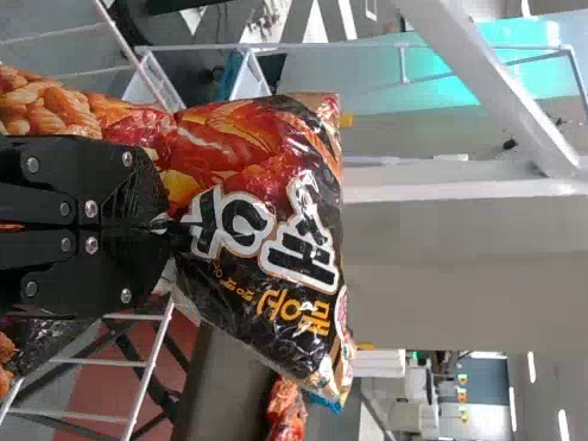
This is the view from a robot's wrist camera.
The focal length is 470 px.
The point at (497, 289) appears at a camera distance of 1.478 metres.
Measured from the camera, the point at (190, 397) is 0.803 metres away.
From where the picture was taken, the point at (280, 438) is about 0.980 metres away.
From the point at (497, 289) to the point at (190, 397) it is 1.078 metres.
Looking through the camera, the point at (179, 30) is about 2.098 metres away.
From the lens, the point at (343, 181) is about 0.271 metres away.
